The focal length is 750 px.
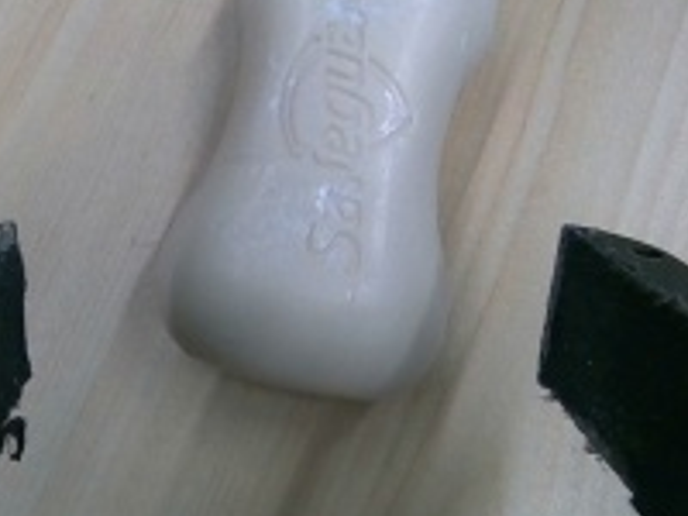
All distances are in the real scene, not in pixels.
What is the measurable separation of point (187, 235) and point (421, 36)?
54mm

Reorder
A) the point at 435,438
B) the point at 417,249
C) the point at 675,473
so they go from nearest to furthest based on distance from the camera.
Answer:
the point at 675,473 → the point at 417,249 → the point at 435,438

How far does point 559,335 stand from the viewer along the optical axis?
0.102 metres

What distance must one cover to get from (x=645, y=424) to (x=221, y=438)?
8.3 cm

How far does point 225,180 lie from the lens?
4.95 inches

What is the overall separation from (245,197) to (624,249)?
0.057 meters

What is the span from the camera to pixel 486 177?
160 millimetres

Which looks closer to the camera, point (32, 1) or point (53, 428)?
point (53, 428)

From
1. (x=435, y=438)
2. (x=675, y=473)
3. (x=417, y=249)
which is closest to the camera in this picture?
(x=675, y=473)

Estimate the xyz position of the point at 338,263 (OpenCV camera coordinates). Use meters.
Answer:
(-0.001, 0.001, 0.121)

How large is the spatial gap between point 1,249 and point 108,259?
0.068m

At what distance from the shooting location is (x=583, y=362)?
0.320 ft

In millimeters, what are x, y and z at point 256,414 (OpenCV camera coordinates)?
(-18, 31, 147)

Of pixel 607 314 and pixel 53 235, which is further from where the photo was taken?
pixel 53 235

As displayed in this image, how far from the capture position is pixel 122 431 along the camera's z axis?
14.5cm

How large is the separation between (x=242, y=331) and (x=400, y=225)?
3.1 centimetres

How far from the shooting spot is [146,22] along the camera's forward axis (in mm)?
166

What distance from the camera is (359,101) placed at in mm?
128

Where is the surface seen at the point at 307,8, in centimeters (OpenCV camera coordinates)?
(-0.7, -4.5, 13.2)

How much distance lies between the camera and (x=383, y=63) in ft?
0.428

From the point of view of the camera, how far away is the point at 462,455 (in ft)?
0.485

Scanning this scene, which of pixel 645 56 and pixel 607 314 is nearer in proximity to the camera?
pixel 607 314

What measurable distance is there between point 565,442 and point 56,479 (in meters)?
0.098
